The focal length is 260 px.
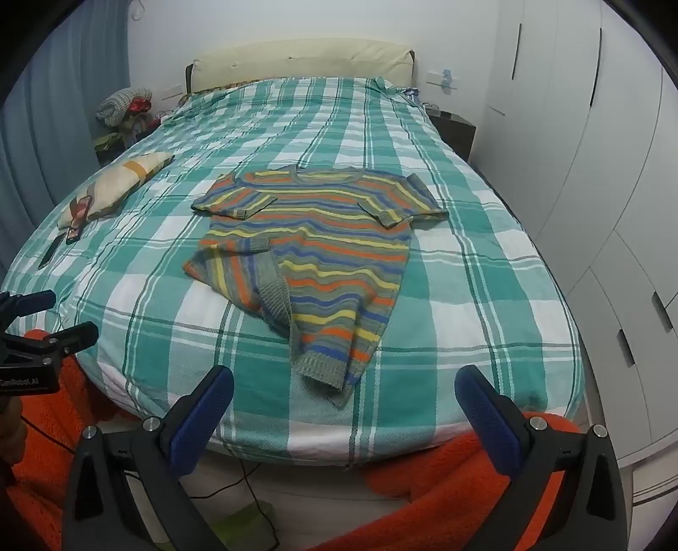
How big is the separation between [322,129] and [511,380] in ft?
3.291

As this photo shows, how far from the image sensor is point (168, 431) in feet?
0.201

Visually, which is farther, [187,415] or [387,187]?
[387,187]

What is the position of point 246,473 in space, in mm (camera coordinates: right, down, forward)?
(-270, 529, 580)

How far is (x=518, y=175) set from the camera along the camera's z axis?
1.159 meters

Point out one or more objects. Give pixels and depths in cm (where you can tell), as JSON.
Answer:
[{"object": "orange blanket", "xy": [445, 488]}, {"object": "bed", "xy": [466, 297], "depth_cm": 37.1}]

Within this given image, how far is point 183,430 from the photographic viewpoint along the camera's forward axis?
6.5 centimetres

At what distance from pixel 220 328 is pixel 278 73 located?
1.714 meters

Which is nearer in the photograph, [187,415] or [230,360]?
[187,415]

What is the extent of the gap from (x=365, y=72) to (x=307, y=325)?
1.684m

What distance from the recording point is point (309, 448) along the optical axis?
0.975 ft

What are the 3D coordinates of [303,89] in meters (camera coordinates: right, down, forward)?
(-0.212, -1.170, 1.182)

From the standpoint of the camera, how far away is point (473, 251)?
16.97 inches

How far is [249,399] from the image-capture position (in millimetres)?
298

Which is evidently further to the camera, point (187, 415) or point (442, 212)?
point (442, 212)

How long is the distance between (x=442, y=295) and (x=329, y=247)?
19.0cm

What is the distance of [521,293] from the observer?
14.43 inches

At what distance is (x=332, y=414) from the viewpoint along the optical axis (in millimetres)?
299
